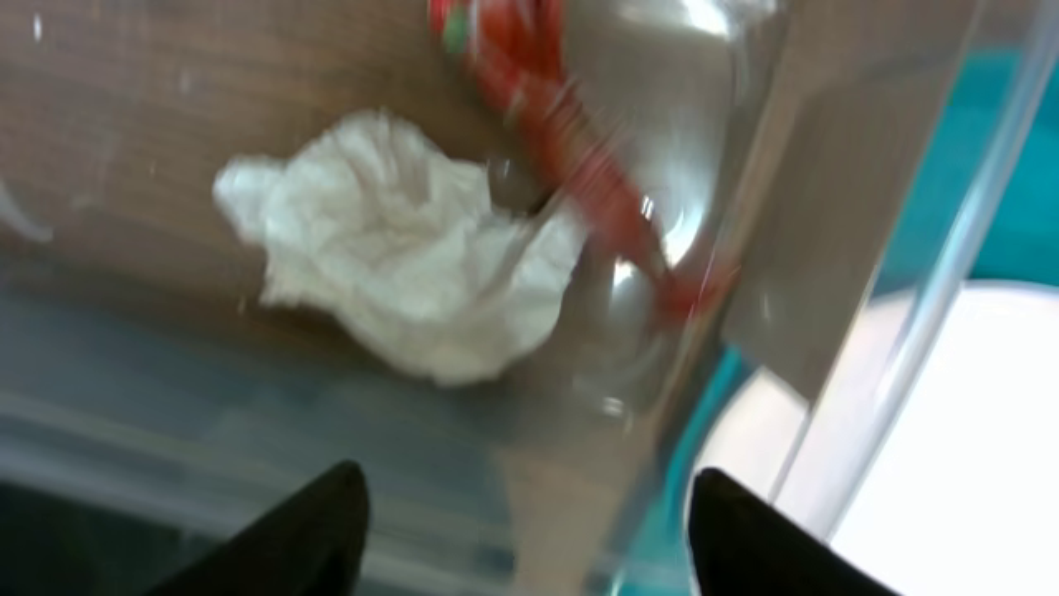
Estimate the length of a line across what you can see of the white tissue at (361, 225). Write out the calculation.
Real span ~ 12.2 cm
Edge pixels: (232, 161), (554, 320)
Apparent span = sqrt((554 - 232)**2 + (320 - 161)**2) = 359 px
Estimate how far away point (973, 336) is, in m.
0.194
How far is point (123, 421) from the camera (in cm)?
23.1
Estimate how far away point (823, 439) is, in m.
0.209
